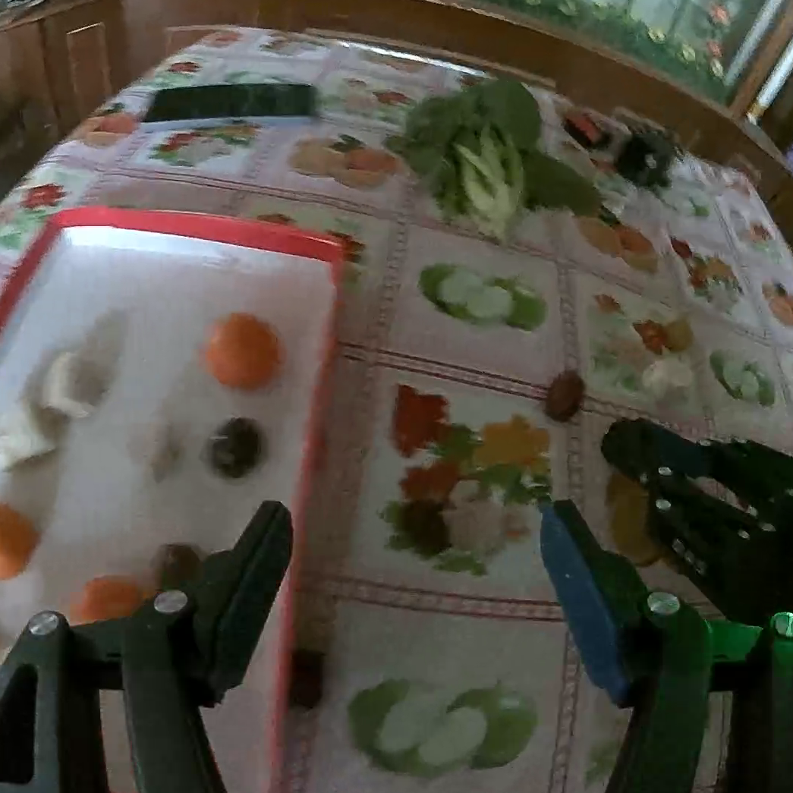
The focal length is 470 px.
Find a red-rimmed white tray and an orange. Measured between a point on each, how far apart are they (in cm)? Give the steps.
Red-rimmed white tray: pixel (133, 286), depth ≈ 23.3 cm
Orange: pixel (242, 354), depth ≈ 20.1 cm
Offset in the image plane ≈ 9.8 cm
Depth offset = 23.3 − 20.1 = 3.2 cm
Total distance = √(offset in the image plane² + depth offset²) = √(9.8² + 3.2²) = 10.3 cm
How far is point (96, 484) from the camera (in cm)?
17.7
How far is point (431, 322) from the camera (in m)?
0.27
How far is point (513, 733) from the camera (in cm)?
16.5
